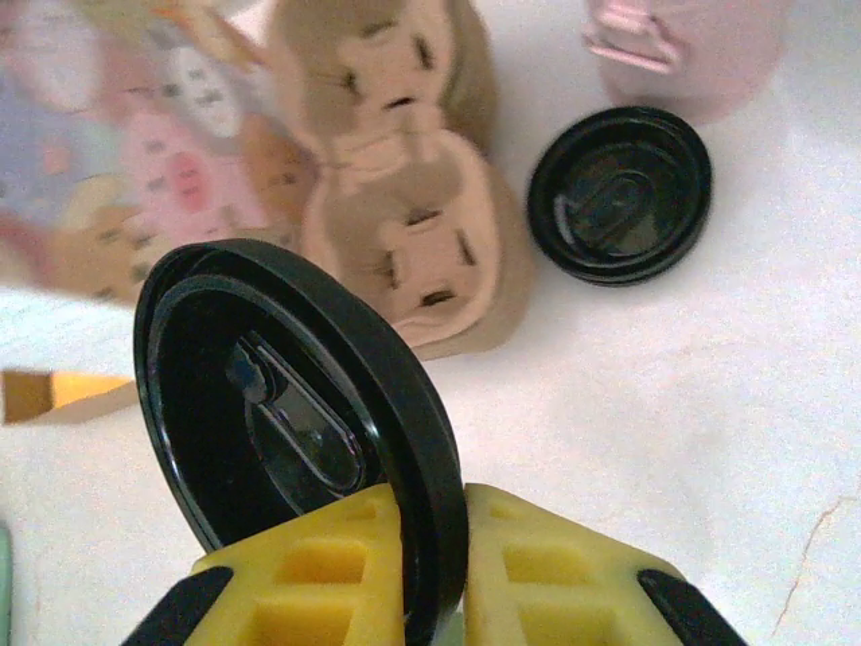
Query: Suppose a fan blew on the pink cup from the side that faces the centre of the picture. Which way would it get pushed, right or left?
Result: Right
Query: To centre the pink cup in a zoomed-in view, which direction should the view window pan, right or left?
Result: Right
